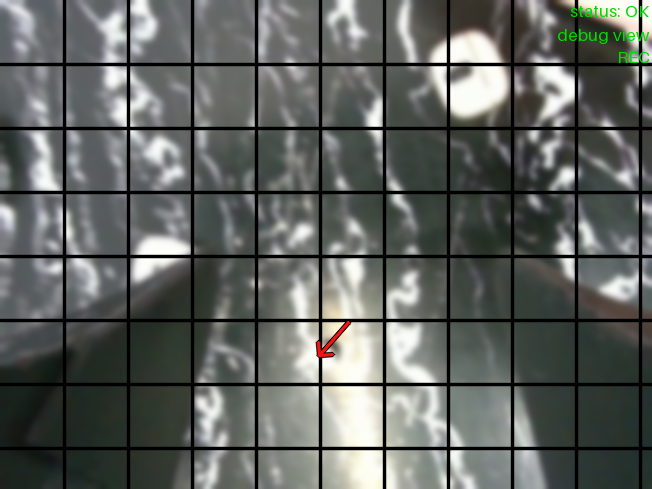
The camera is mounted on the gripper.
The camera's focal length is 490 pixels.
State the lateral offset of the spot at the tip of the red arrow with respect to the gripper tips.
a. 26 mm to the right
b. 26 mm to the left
b.
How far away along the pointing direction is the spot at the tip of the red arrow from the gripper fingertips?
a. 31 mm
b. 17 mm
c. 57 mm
c.
